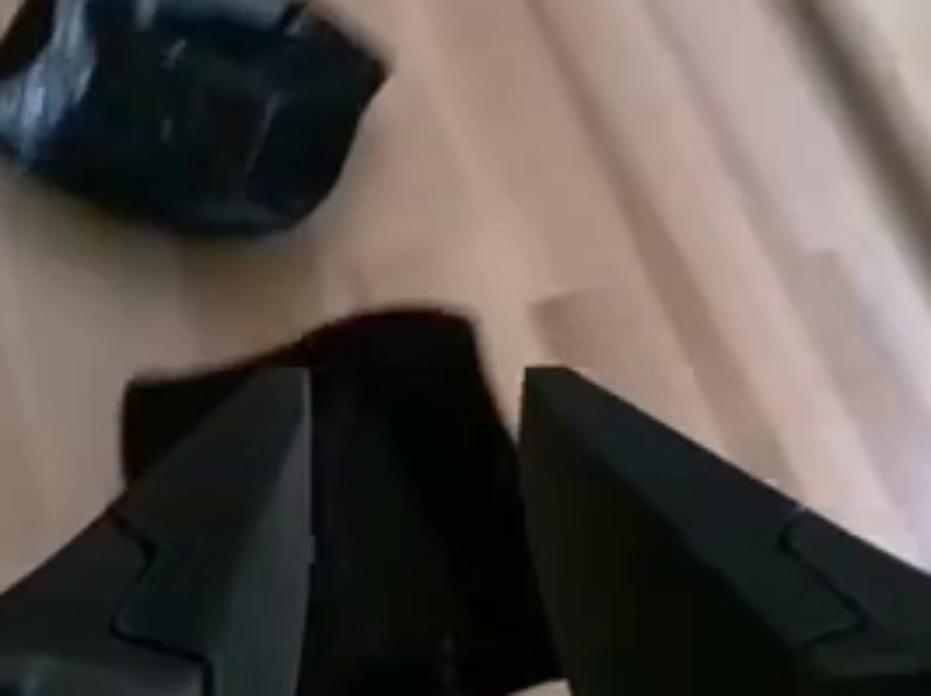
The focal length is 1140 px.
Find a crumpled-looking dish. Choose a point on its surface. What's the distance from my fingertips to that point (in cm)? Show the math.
Where the fingertips would meet: pixel (429, 408), depth ≈ 10.9 cm
Crumpled-looking dish: pixel (180, 85), depth ≈ 28.2 cm
Ahead = object depth - fingertip depth = 28.2 - 10.9 = 17.3 cm
Right of the fingertips ≈ -4.5 cm
Down from the fingertips ≈ -5.1 cm
Distance = √(ahead² + right² + down²) = √(17.3² + (-4.5)² + (-5.1)²) = 18.6 cm
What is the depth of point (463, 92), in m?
0.338
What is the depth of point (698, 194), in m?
0.345
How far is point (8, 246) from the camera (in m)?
0.276
